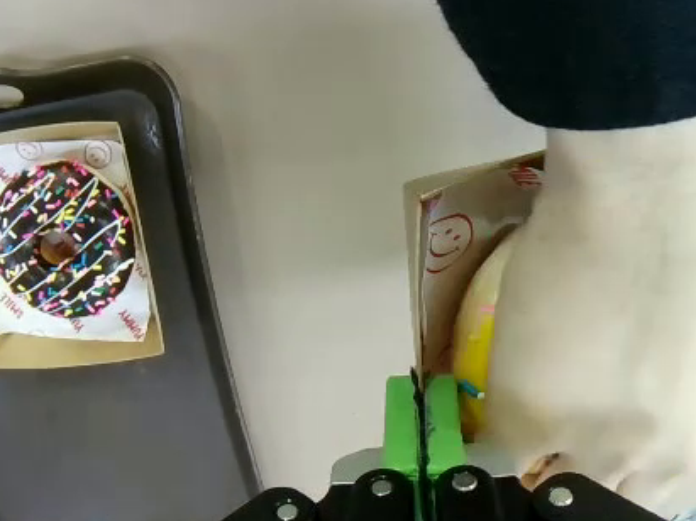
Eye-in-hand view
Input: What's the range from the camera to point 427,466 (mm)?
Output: 117 mm
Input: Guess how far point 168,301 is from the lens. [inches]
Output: 15.3 in
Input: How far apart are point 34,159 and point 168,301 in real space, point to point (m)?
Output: 0.125 m
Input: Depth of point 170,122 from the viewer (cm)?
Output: 33.1 cm
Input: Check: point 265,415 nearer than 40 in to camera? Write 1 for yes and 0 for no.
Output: 1
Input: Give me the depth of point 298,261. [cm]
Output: 39.3 cm
